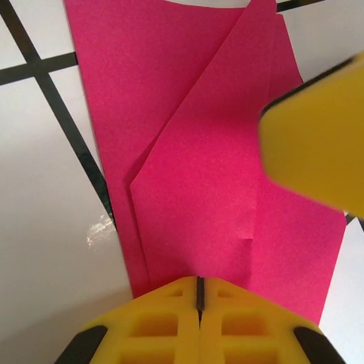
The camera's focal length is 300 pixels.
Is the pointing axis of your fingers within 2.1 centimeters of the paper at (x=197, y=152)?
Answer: No.
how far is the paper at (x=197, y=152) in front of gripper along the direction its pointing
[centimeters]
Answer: I'd say 2.9 centimeters.
